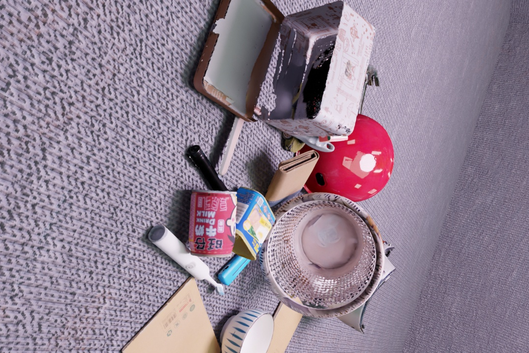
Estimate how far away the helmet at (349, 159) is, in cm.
95.4
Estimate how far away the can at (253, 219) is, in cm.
75.7
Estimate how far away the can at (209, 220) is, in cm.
65.1
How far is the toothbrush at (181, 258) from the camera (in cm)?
68.5
